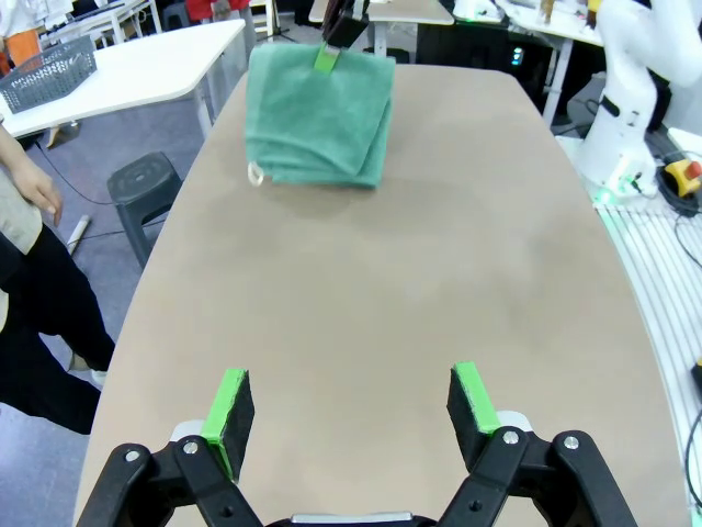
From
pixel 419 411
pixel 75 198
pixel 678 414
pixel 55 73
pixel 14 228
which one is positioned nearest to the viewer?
pixel 419 411

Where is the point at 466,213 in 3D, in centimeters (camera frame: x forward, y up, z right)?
(48.6, 7.3, 14.8)

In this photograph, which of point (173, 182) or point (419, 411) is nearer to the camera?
point (419, 411)

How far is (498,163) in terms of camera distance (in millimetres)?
554

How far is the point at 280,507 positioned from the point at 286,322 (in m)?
0.181

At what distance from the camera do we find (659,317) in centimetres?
53.1

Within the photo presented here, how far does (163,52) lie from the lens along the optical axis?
100.3 cm

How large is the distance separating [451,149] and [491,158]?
0.209 ft

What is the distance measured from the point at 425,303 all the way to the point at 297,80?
291 millimetres

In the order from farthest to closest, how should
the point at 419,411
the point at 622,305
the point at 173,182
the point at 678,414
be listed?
1. the point at 173,182
2. the point at 678,414
3. the point at 622,305
4. the point at 419,411

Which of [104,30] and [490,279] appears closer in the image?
[490,279]

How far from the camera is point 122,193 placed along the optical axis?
1276 millimetres

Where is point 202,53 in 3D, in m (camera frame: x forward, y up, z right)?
(0.938, 0.603, -0.408)

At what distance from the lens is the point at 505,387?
0.342m

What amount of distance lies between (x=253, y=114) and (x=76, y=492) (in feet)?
4.611

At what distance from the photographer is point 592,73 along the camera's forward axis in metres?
1.787

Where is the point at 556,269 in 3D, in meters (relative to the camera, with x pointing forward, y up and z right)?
(0.427, 0.002, 0.243)

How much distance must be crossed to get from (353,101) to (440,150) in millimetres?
187

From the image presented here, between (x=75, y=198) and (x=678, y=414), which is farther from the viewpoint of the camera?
(x=75, y=198)

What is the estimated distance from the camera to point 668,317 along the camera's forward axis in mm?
531

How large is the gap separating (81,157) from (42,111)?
1698mm

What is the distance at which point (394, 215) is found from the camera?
48.5cm

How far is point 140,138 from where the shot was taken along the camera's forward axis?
2312 millimetres
